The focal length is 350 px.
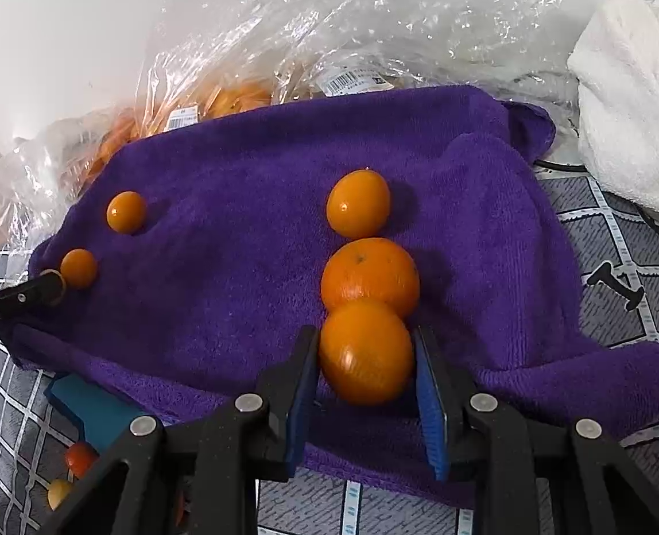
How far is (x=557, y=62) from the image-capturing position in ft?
0.719

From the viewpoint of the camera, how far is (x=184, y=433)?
7.2cm

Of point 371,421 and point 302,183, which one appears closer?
point 371,421

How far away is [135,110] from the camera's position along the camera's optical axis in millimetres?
352

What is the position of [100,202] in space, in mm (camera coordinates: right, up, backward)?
(-210, 54, -269)

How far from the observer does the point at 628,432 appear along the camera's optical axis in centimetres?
6.9

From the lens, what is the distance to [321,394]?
0.126 meters

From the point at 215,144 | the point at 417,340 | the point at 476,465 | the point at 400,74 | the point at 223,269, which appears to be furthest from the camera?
the point at 215,144

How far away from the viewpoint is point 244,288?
187 mm

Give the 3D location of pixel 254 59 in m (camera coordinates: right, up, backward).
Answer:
(-0.080, 0.203, -0.303)

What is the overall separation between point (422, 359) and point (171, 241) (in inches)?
7.69

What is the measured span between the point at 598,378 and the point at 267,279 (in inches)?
6.14

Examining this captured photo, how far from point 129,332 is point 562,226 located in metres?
0.246

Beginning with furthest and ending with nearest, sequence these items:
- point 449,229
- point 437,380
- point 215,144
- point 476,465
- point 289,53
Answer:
1. point 289,53
2. point 215,144
3. point 449,229
4. point 437,380
5. point 476,465

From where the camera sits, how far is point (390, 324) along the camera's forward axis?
10.6cm

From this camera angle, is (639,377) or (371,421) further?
(371,421)

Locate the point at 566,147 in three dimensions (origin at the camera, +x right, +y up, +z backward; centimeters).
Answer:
(15.6, 7.8, -18.6)

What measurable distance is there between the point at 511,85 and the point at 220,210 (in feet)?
0.799

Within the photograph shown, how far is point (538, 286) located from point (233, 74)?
0.333 meters

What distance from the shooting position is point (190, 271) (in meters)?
0.207

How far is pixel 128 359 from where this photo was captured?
0.178 meters

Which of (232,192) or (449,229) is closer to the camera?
(449,229)

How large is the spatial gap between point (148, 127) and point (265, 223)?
0.248 metres
